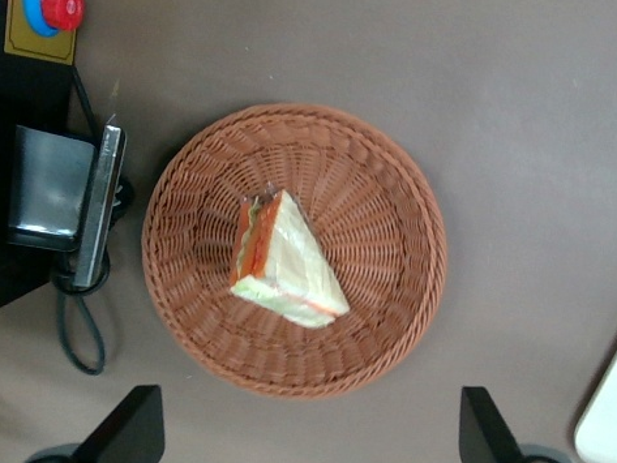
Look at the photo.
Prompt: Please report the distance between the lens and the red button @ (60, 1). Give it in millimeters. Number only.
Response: 417

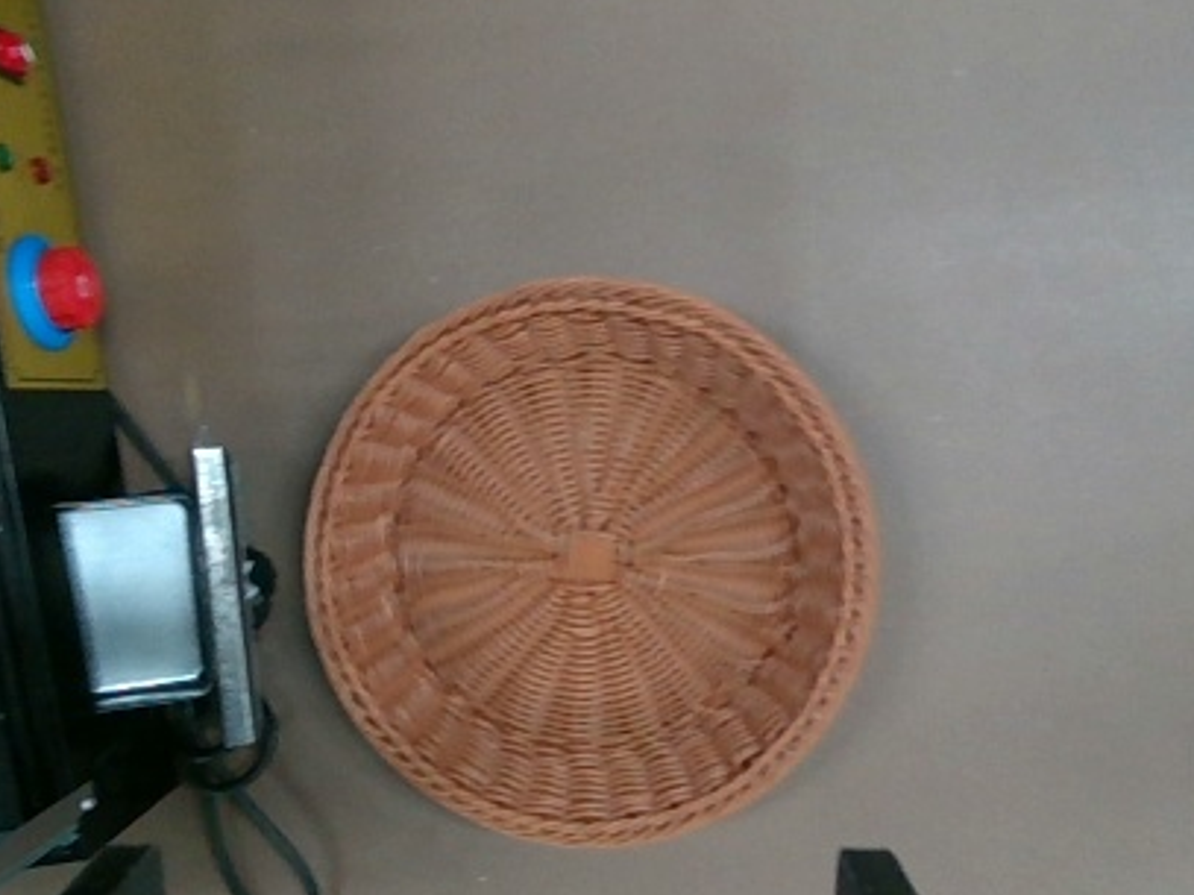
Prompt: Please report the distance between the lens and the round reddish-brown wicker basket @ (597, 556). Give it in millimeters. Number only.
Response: 619

